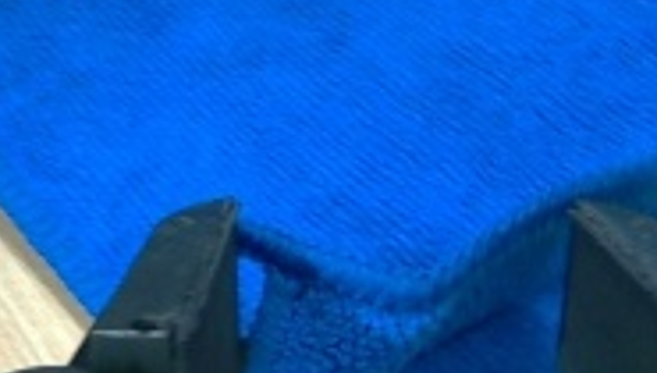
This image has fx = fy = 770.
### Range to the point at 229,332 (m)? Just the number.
0.089

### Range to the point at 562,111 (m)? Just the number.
0.149

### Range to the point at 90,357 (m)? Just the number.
0.069

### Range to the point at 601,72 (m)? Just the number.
0.152

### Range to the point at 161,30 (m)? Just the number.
0.169

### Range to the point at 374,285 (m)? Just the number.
0.098

